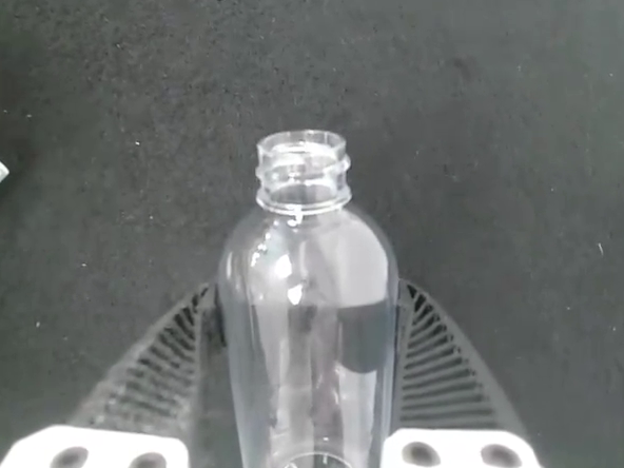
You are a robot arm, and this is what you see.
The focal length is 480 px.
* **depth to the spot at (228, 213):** 18.4 cm.
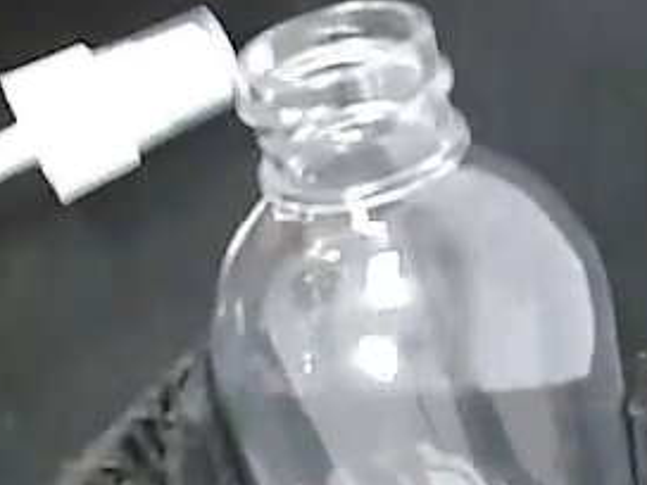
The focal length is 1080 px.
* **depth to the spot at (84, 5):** 22.6 cm.
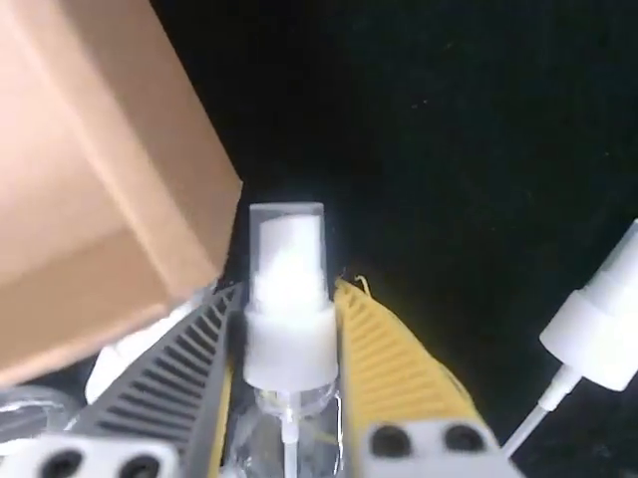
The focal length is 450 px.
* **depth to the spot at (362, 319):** 11.4 cm.
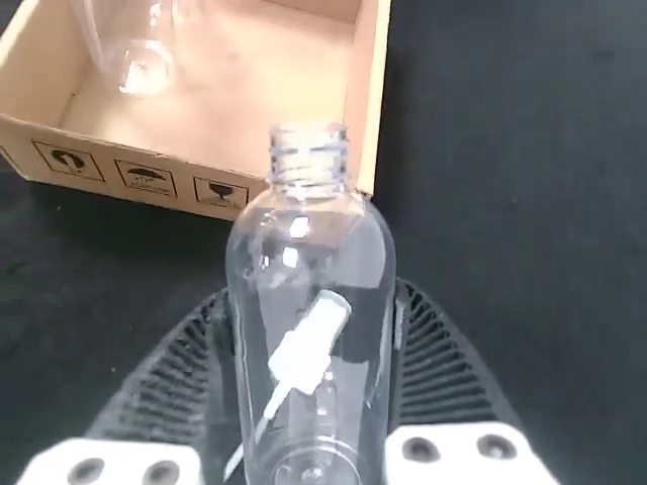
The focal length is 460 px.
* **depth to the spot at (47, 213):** 20.7 cm.
